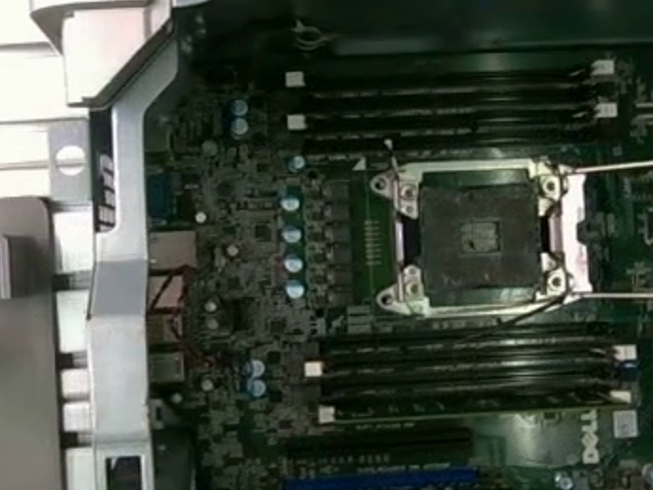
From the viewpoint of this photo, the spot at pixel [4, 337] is 36 centimetres away.
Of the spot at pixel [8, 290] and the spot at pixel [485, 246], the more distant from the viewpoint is the spot at pixel [485, 246].
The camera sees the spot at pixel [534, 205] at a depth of 38 centimetres.
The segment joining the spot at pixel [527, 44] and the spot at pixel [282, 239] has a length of 15 centimetres.
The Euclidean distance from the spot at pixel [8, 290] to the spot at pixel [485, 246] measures 23 centimetres.
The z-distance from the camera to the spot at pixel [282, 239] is 36 centimetres.
